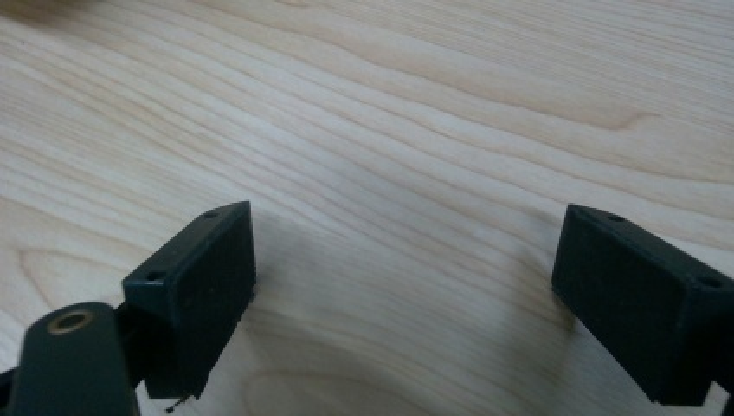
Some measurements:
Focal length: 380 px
Input: Along the viewing direction, how far away is pixel (385, 130) in centimeters?
Output: about 12.4 cm
Input: Not the pixel distance, the real one: how far is pixel (385, 130) from pixel (542, 219) in centimeters?
Output: about 5.5 cm
Input: How far is pixel (45, 257) from me, looking through this camera in centimeters?
Output: about 10.5 cm
Input: please estimate depth for pixel (487, 378)
Answer in centimeters.
Output: about 8.9 cm
Input: Order pixel (542, 219) and pixel (163, 321) by distance to the camera: which is closest?
Output: pixel (163, 321)
